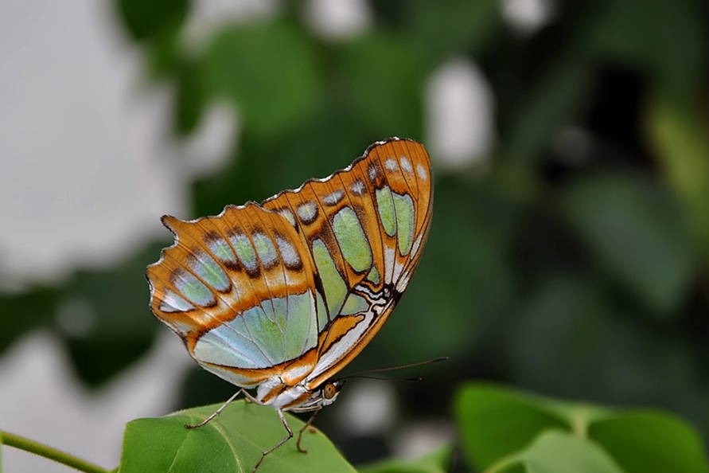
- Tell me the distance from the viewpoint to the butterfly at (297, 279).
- Approximately 25.3 cm.
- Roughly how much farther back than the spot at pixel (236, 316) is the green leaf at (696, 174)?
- Approximately 15.2 cm.
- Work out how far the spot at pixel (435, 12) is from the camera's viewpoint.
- Approximately 39.6 cm.
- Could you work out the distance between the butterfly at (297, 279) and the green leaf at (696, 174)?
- Approximately 18.9 cm.
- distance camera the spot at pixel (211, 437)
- Approximately 21.8 cm.
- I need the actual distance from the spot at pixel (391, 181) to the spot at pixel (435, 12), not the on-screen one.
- Approximately 15.9 cm.
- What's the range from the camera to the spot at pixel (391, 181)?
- Approximately 25.0 cm.
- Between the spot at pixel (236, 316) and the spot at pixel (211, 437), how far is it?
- Approximately 3.8 cm.
